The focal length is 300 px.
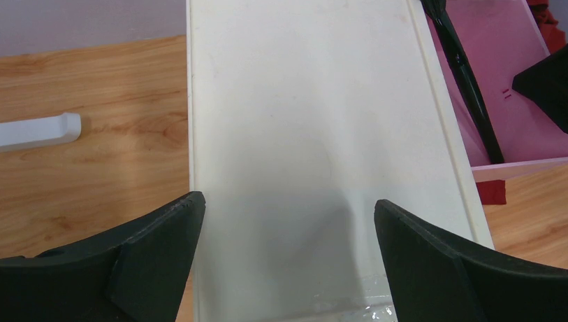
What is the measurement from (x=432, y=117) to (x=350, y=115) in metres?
0.056

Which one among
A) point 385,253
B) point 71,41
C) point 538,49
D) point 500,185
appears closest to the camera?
point 385,253

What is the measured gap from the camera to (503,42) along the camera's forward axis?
0.268m

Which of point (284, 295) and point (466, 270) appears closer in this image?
point (466, 270)

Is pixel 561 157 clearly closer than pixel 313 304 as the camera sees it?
No

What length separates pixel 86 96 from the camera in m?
0.406

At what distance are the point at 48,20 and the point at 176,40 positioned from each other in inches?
5.98

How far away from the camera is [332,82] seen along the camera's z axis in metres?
0.193

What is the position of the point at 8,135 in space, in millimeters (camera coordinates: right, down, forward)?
(-324, -30, 357)

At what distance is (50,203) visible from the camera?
0.360m

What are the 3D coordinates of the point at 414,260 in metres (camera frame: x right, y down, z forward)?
(0.044, 0.033, 0.100)

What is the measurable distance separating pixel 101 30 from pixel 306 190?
40.2cm

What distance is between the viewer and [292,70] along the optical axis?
0.627 ft

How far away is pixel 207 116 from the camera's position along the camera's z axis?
0.174 meters

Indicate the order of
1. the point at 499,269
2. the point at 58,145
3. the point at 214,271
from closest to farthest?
1. the point at 499,269
2. the point at 214,271
3. the point at 58,145

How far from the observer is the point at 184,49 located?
0.452 metres

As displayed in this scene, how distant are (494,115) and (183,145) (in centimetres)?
36.0

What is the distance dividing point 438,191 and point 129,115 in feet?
1.269

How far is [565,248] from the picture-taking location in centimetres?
45.4

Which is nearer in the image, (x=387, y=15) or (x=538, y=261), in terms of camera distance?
(x=387, y=15)

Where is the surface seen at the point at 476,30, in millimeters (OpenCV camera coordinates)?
(184, -125, 284)

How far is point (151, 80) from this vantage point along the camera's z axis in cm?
42.9

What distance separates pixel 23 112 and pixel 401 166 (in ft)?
1.501
